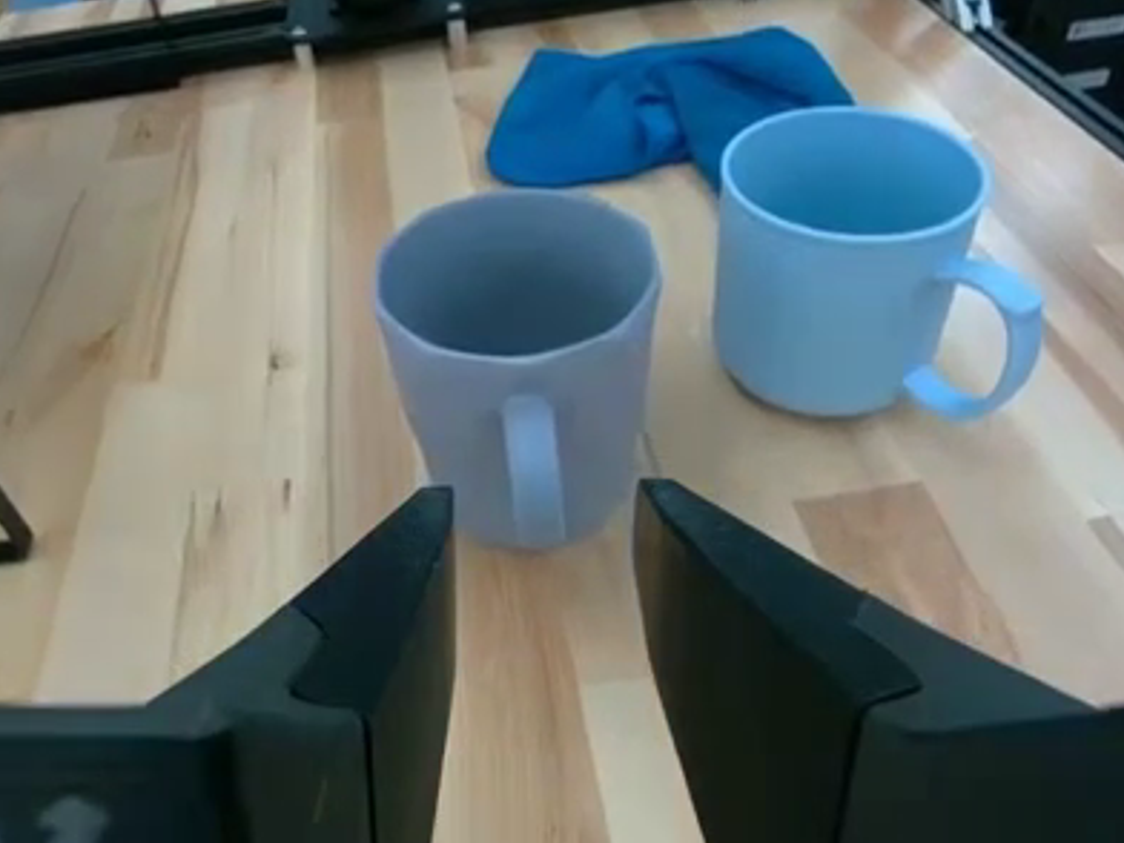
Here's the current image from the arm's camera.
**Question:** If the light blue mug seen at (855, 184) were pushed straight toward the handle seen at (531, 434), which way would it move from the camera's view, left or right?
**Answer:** left

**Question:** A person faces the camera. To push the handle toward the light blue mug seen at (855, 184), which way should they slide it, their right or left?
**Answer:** left

